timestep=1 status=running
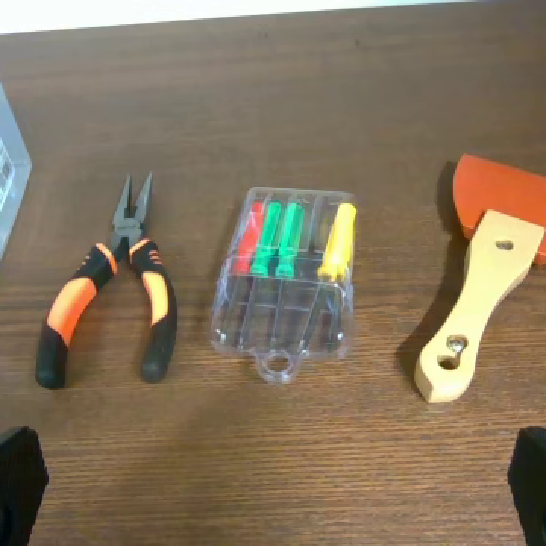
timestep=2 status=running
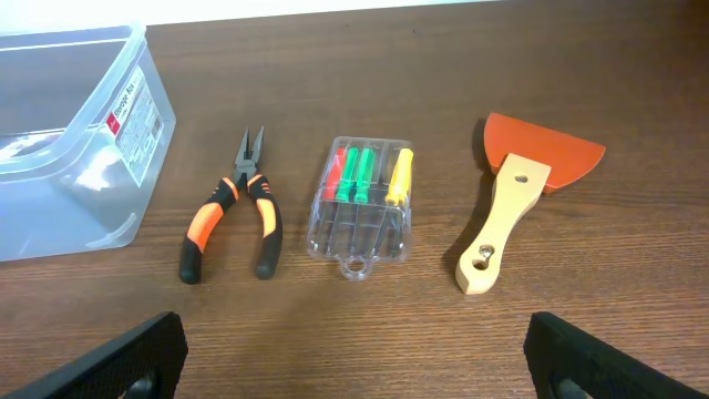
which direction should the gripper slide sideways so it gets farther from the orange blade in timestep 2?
left
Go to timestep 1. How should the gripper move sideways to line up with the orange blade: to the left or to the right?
right
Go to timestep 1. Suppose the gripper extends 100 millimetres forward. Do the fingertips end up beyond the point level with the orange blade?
no
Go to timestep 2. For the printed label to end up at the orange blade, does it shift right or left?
right
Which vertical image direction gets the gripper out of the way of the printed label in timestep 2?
down
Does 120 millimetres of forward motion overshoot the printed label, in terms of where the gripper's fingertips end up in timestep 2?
no
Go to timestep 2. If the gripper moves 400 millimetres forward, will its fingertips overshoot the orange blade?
yes
